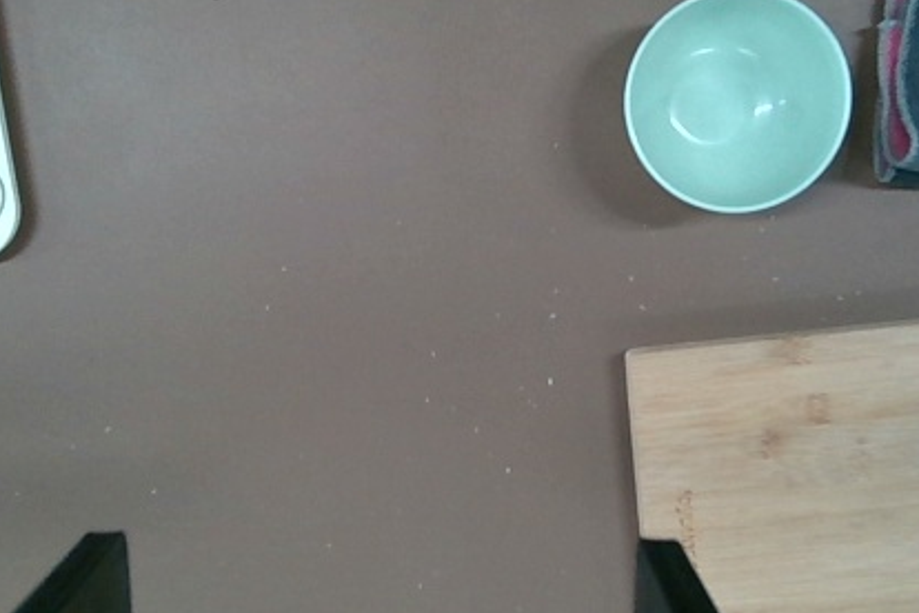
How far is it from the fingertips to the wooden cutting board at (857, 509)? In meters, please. approx. 0.450 m
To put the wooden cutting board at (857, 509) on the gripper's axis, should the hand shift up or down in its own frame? down
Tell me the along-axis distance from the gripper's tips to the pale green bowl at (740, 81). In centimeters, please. approx. 34.5 cm
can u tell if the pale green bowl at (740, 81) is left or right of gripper right
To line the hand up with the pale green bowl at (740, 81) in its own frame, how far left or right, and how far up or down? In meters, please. right by 0.183 m; up by 0.116 m
